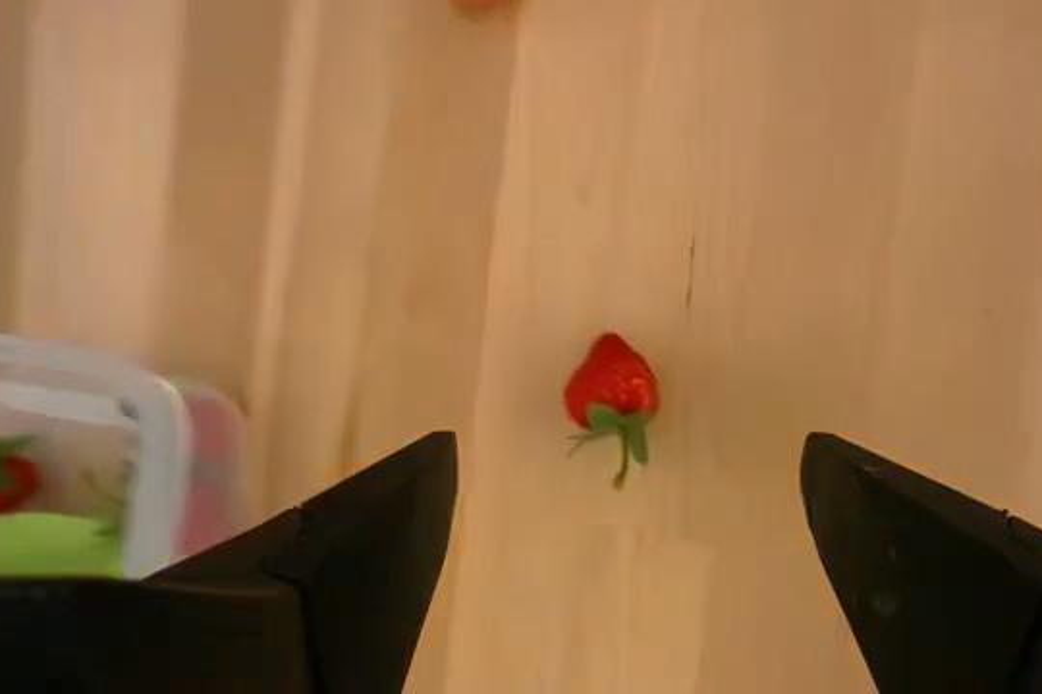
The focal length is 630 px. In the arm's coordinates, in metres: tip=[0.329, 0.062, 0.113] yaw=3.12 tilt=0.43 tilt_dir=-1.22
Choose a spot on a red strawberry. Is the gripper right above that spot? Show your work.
Red strawberry: pixel (610, 386)
Where the gripper would land: (659, 421)
Offset right in the picture ≈ -0.016 m
Offset up in the picture ≈ 0.013 m
Picture right, in the arm's axes = (cos(yaw), sin(yaw)) = (cos(3.12), sin(3.12)) = (-1.000, 0.022)
Picture up, in the arm's axes = (-sin(yaw), cos(yaw)) = (-0.022, -1.000)
Move = offset right × picture right + offset up × picture up = -0.016 × (-1.000, 0.022) + 0.013 × (-0.022, -1.000) = (0.016, -0.013) m
Goal = tip + move = (0.329, 0.062) + (0.016, -0.013) = (0.345, 0.049) m
Length of the move = √(0.016² + (-0.013)²) = 0.021 m
Lined up (within 0.02 m)? 0.021 ≥ 0.02, so no
